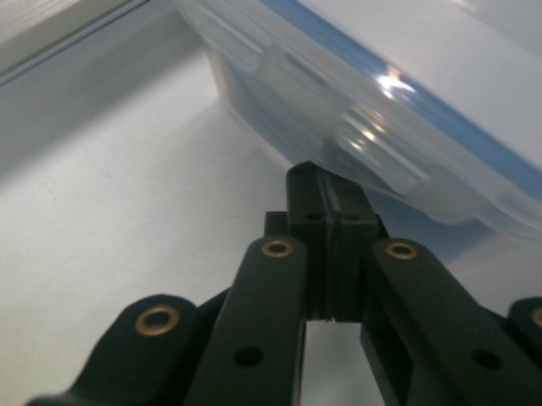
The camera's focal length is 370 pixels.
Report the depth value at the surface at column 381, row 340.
Its depth is about 7.4 centimeters.
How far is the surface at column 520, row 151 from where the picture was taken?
Estimated at 13.5 centimeters.
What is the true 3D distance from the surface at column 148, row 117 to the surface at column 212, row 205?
The distance is about 4.7 centimeters.
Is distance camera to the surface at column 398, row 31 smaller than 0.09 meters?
No.
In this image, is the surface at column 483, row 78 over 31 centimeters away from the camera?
No.
